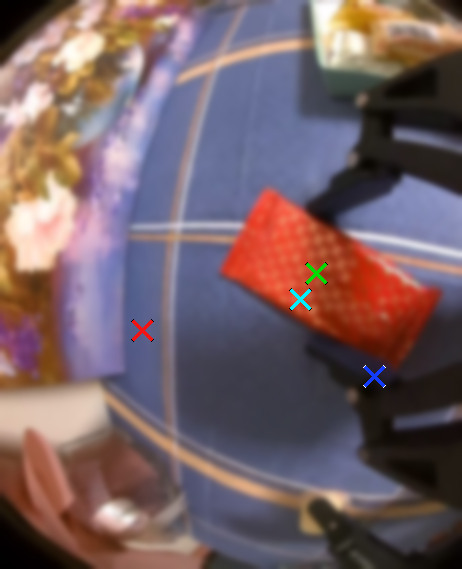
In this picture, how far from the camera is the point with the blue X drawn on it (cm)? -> 6.4 centimetres.
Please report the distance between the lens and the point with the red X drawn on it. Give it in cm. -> Around 18.6 centimetres.
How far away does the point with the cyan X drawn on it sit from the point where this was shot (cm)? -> 11.7 centimetres or so.
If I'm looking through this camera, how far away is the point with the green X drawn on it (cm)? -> Maybe 11.2 centimetres.
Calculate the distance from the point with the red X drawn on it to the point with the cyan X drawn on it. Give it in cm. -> Approximately 15.1 centimetres.
